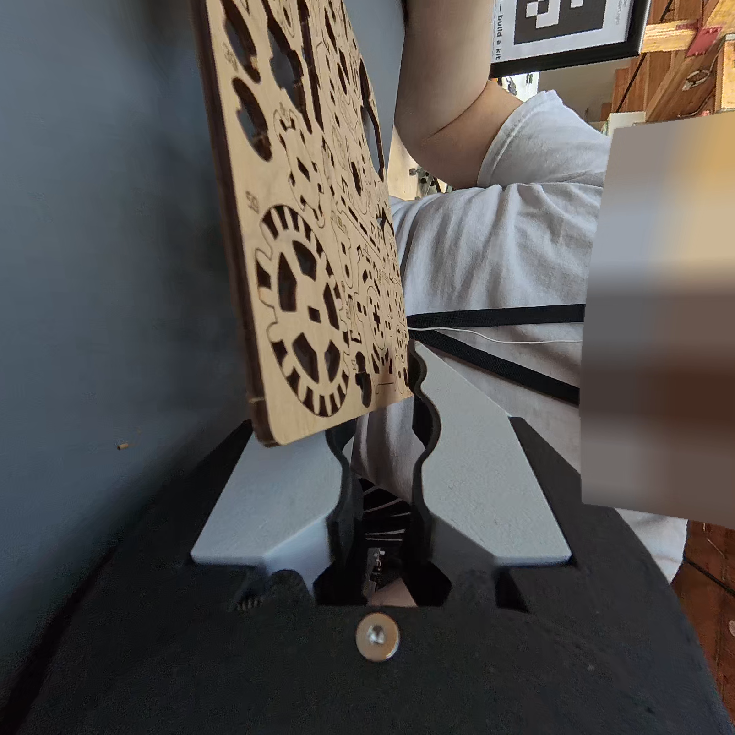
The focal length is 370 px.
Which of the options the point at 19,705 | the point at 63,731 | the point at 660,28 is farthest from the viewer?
the point at 660,28

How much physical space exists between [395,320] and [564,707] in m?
0.135

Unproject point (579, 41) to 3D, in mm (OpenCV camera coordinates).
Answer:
(391, -595, 675)

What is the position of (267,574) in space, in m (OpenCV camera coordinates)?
(-0.017, 0.036, 0.063)

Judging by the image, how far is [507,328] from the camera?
12.24 inches

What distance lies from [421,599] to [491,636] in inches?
11.63

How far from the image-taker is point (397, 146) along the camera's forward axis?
287.2 cm

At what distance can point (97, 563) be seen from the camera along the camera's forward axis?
83 mm

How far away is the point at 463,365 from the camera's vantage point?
316 mm

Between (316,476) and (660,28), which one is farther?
(660,28)

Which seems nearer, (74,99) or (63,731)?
(63,731)

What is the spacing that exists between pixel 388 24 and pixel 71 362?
0.286m

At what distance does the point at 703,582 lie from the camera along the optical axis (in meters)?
3.425

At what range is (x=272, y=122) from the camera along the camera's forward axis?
0.245ft

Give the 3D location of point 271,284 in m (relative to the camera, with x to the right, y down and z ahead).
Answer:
(-0.016, -0.014, 0.065)

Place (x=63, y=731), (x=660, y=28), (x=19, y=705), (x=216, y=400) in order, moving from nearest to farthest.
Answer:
1. (x=63, y=731)
2. (x=19, y=705)
3. (x=216, y=400)
4. (x=660, y=28)

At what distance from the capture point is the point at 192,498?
0.249 feet

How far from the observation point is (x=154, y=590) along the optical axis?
6.0 cm

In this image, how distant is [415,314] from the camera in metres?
0.313

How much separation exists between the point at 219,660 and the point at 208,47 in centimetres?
8.9

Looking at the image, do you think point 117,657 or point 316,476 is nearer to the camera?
point 117,657

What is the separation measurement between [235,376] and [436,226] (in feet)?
0.893

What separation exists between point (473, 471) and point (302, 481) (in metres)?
0.037
